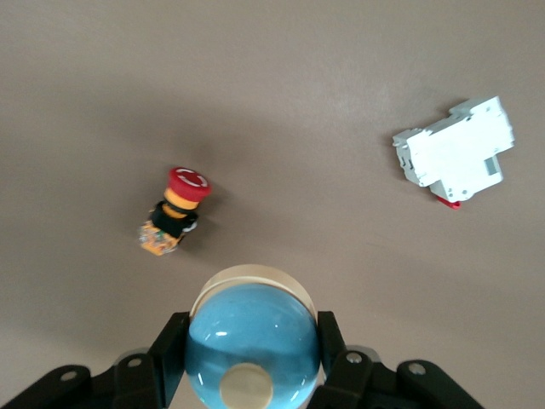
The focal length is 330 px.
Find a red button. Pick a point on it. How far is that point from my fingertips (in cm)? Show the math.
Where the fingertips would meet: pixel (252, 325), depth ≈ 16.4 cm
Red button: pixel (188, 183), depth ≈ 27.5 cm
Ahead = object depth - fingertip depth = 27.5 - 16.4 = 11.1 cm
Right of the fingertips ≈ -6.1 cm
Down from the fingertips ≈ -7.8 cm
Distance = √(ahead² + right² + down²) = √(11.1² + (-6.1)² + (-7.8)²) = 14.9 cm
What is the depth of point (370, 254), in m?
0.317
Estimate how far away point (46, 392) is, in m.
0.096
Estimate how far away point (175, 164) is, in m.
0.298
